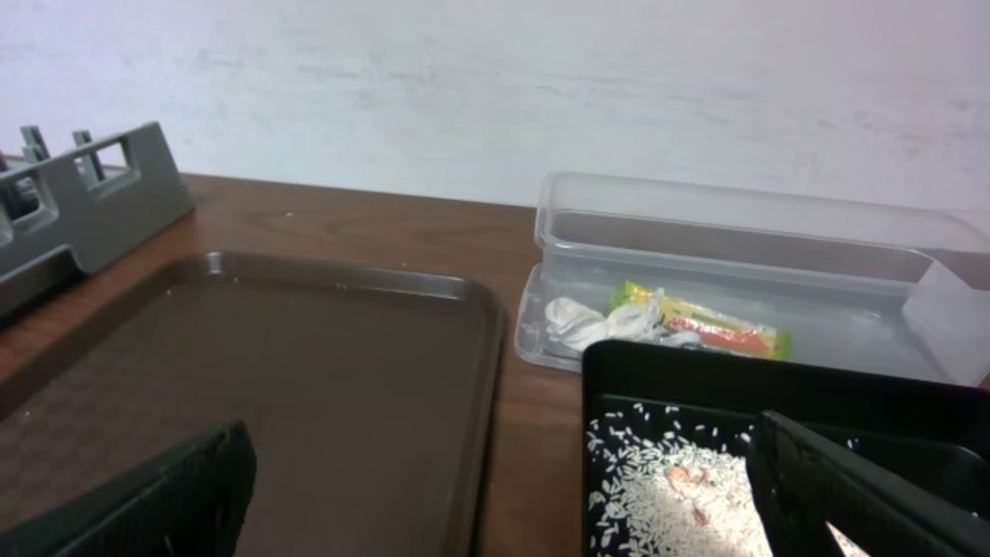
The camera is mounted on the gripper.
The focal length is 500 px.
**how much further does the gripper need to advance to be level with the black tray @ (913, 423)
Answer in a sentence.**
Along where the gripper points, the separation between its tips and the black tray @ (913, 423) is 178 millimeters.

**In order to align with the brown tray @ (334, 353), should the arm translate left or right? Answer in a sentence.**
The brown tray @ (334, 353) is positioned to the gripper's left.

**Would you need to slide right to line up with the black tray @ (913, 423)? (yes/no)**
yes

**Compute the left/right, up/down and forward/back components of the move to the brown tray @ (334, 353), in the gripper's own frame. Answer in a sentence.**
The TCP reaches the brown tray @ (334, 353) after a tool-frame translation of 113 millimeters left, 128 millimeters down and 231 millimeters forward.

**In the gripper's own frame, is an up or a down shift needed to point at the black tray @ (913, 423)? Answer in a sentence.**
In the tool frame, the vertical direction toward the black tray @ (913, 423) is down.

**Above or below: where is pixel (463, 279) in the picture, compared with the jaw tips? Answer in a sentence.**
In the picture, pixel (463, 279) is above the jaw tips.

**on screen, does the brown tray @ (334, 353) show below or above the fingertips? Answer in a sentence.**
The brown tray @ (334, 353) appears above the fingertips in the shot.

